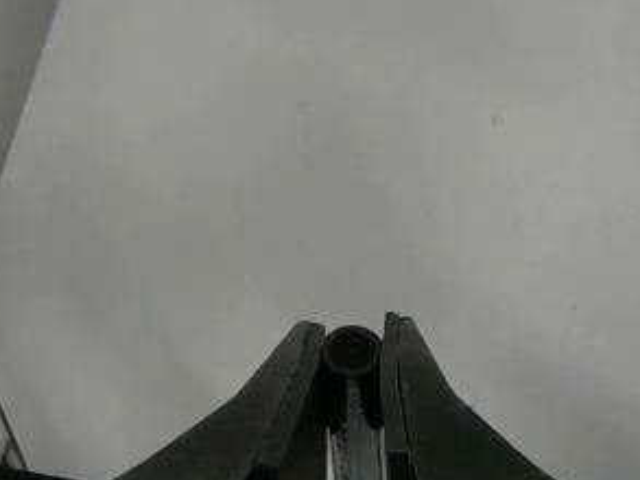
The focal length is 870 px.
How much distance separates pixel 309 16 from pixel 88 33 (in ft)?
0.838

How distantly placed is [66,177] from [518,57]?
39.2 cm

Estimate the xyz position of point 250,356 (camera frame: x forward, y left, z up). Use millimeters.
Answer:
(422, 33, -56)

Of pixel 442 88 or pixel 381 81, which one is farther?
pixel 381 81

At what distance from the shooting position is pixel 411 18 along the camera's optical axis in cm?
36.3

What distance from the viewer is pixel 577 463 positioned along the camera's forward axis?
0.906ft

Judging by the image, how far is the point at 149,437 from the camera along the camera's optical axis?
48.6 cm

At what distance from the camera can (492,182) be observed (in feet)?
1.046

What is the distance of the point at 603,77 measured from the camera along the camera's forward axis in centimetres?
28.6

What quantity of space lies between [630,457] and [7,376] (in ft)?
1.660

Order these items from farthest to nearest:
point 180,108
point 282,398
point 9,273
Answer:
point 9,273
point 180,108
point 282,398

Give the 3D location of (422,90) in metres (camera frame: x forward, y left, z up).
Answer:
(0.353, -0.043, 0.062)

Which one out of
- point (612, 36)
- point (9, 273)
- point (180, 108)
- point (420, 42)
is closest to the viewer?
point (612, 36)

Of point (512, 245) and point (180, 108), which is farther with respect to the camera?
point (180, 108)

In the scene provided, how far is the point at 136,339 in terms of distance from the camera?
0.511m

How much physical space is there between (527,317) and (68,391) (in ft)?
1.197

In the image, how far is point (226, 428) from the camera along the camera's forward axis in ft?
0.321

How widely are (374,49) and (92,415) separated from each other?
29.7 cm

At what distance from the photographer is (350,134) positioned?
38.5cm

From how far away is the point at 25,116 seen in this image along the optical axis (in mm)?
690

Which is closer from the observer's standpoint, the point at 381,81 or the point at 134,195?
the point at 381,81

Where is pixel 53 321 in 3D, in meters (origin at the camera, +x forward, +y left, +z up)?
(0.602, 0.180, -0.056)
